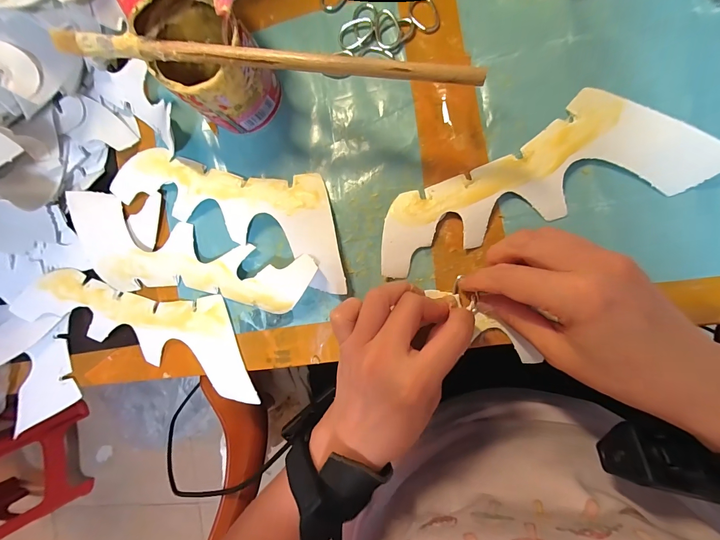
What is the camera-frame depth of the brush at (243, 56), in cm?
18.7
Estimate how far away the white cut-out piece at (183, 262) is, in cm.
27.2
